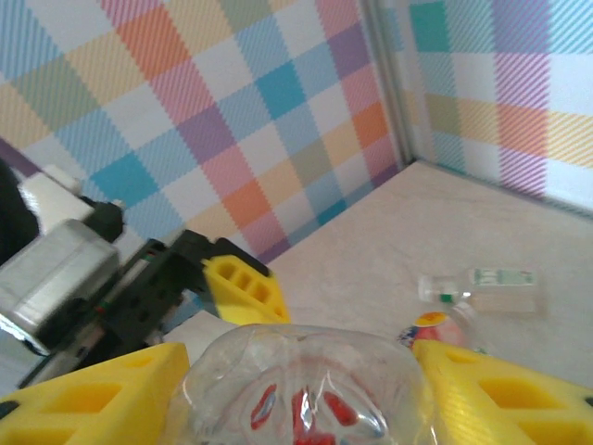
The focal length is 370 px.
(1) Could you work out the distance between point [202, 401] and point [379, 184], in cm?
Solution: 91.4 cm
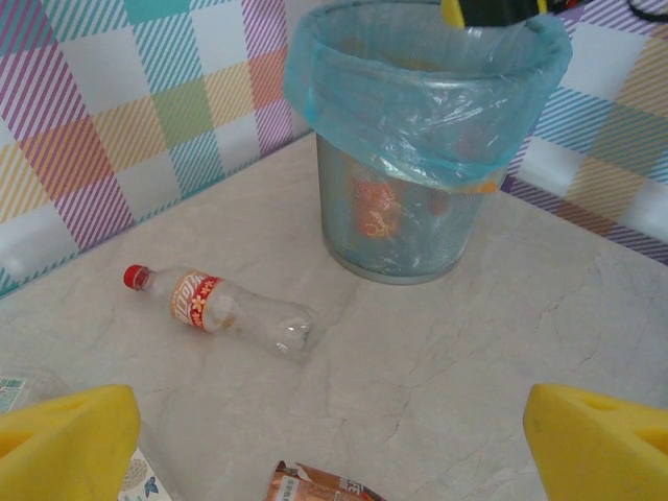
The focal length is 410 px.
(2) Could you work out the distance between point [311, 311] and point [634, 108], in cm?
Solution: 53.8 cm
